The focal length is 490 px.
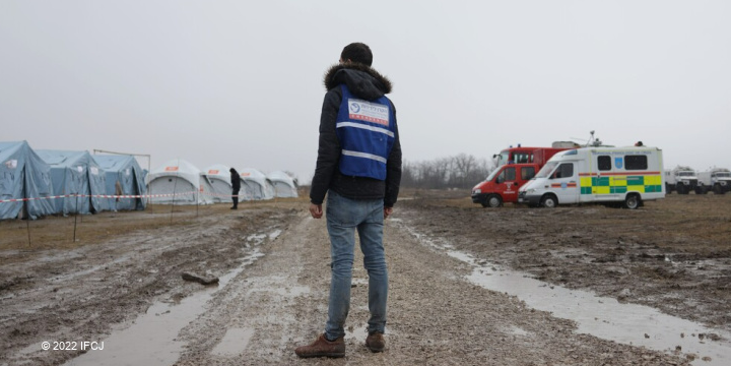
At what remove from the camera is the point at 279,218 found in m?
21.0

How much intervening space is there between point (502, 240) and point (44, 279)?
28.9ft

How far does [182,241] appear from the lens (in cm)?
1098

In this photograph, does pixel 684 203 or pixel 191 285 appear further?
pixel 684 203

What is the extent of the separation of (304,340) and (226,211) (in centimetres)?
2105

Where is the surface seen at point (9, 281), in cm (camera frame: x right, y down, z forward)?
(-445, 122, 618)

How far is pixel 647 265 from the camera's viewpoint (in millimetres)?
6979

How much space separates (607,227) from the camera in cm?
1285

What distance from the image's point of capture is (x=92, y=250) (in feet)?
30.7

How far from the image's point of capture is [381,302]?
337 cm

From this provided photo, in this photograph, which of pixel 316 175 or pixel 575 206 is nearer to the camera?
pixel 316 175

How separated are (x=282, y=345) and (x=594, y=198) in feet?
63.4

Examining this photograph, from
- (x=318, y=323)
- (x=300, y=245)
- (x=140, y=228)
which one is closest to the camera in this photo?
(x=318, y=323)

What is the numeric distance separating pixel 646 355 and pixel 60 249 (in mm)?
9940

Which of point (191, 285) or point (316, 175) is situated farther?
point (191, 285)

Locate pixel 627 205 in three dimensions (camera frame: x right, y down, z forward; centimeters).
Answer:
(1078, 94, 2010)

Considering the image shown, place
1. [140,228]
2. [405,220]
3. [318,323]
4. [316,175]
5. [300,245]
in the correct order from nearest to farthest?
[316,175] → [318,323] → [300,245] → [140,228] → [405,220]

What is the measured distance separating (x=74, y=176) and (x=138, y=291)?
761 inches

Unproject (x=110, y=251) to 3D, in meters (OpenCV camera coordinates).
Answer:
(-4.76, 1.28, 9.20)

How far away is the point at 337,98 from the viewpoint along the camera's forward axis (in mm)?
3271

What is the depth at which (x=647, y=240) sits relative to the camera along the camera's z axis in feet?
32.2

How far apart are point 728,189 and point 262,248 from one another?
45173 mm

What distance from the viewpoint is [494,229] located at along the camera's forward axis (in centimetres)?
1381
